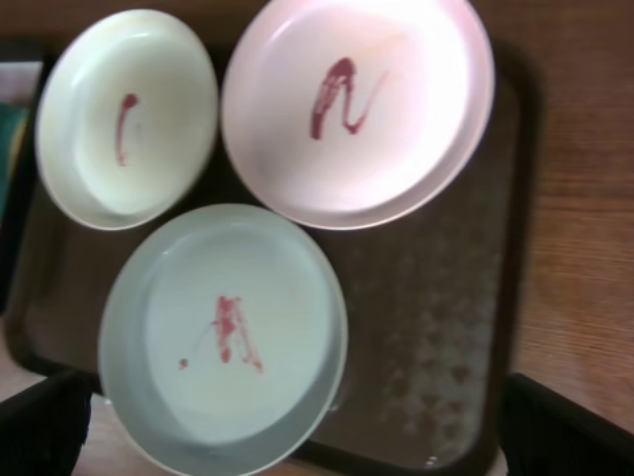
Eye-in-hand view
Need to know if the spot at pixel <539, 192> is further from the camera than the spot at pixel <250, 123>.

No.

So how far away from us is the spot at pixel <99, 169> in this picture? Reply in plain English.

Somewhere near 0.375 m.

Of the two, the spot at pixel <11, 241> and the spot at pixel <338, 131>, which one is farther back? Reply in plain English.

the spot at pixel <11, 241>

Is the spot at pixel <588, 258> out past 0.2 m from the camera?

Yes.

Based on this photo, what's the distance between the spot at pixel <11, 241> and the spot at pixel <338, 131>? Reply in plain English.

Best guess: 0.306 m.

Give me the range from the camera to the spot at pixel <573, 278>. Reply in plain English.

Maybe 0.269 m.

For the log: distance between the spot at pixel <573, 278> and the spot at pixel <539, 192>? Reply in plain English.

Approximately 0.057 m.

How far does the spot at pixel <588, 258> sit from the spot at pixel <99, 169>? Reply in plain English.

Straight line: 0.384 m.

